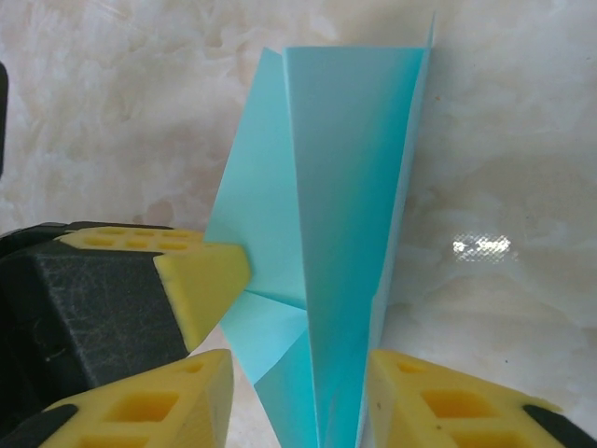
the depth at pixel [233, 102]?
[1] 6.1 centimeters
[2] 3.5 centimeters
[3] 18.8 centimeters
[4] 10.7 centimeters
3
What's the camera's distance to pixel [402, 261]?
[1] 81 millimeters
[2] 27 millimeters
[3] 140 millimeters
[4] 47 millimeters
3
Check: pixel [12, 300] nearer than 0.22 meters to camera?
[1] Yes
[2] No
1
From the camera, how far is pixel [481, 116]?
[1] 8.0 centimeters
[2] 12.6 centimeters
2
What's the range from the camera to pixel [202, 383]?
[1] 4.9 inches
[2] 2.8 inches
2
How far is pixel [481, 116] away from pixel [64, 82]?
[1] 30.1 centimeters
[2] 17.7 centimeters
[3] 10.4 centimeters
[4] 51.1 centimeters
1
